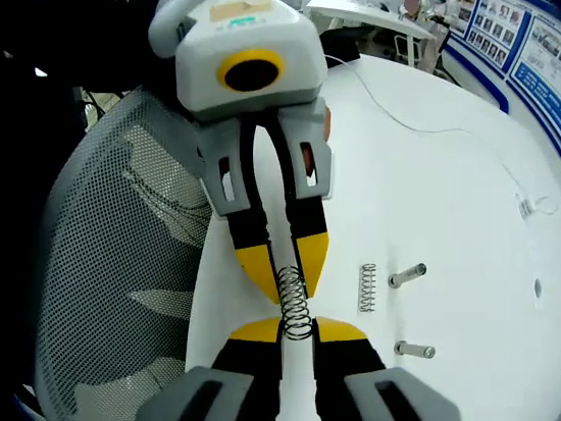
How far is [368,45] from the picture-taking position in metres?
1.94

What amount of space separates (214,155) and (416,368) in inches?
11.07

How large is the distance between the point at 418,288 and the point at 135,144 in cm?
35.7

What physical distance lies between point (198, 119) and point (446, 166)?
0.37m

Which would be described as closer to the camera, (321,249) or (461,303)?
(321,249)

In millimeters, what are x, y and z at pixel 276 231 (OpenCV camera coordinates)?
(-4, 24, 242)

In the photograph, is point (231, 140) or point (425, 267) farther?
point (425, 267)

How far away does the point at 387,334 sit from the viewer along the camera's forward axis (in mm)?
179

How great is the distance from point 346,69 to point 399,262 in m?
0.47

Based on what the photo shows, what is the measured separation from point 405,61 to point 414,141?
2116 mm

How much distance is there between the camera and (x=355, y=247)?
0.751 ft

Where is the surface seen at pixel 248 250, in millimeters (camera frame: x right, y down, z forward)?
(-19, 24, 126)

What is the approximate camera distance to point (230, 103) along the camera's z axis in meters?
0.10

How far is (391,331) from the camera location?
0.18 m

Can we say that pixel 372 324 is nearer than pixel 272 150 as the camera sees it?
Yes

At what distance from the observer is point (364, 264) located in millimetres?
217

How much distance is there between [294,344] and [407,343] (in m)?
0.12

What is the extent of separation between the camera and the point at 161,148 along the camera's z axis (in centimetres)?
21.9

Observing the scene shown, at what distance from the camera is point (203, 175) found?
12.3cm

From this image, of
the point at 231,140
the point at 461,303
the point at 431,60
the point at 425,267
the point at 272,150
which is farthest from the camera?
the point at 431,60

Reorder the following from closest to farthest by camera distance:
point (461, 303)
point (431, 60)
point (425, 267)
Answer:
point (425, 267) < point (461, 303) < point (431, 60)

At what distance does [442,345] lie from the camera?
16.1 centimetres

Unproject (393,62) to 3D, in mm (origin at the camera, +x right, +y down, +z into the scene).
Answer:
(342, -477, 495)
